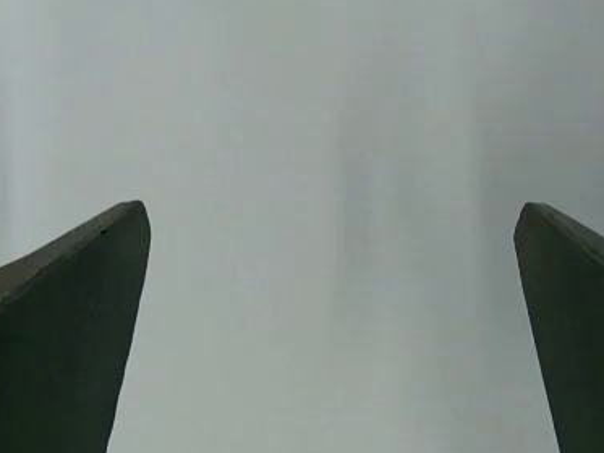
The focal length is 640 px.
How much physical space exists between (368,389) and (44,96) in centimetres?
35.6

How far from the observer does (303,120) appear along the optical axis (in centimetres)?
34.2

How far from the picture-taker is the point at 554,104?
263mm

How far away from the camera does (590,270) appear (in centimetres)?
10.4

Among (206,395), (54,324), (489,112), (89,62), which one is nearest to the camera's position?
(54,324)

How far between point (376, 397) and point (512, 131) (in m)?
0.140

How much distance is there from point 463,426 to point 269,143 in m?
0.184

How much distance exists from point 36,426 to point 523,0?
0.263 metres

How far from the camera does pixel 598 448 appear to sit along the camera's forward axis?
0.338 ft

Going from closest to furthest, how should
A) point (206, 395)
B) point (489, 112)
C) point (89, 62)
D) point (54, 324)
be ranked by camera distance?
point (54, 324), point (489, 112), point (206, 395), point (89, 62)

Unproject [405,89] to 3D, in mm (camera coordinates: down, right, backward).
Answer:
(-69, 51, -306)

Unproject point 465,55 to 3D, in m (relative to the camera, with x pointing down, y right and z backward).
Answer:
(-0.081, 0.076, -0.288)

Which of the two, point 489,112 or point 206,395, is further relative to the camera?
point 206,395

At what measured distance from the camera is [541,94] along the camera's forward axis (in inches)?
10.49

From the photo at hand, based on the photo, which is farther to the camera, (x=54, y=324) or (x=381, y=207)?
(x=381, y=207)

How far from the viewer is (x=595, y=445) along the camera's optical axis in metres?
0.104

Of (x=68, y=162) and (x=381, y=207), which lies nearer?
(x=381, y=207)

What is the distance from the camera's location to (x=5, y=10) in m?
0.545

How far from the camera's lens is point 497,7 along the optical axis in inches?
11.06

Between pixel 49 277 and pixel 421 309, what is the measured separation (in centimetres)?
21.9

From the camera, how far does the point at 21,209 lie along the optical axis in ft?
1.637

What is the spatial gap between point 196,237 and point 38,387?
29.1 cm

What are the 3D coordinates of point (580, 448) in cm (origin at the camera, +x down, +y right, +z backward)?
(4.1, 5.1, -11.1)
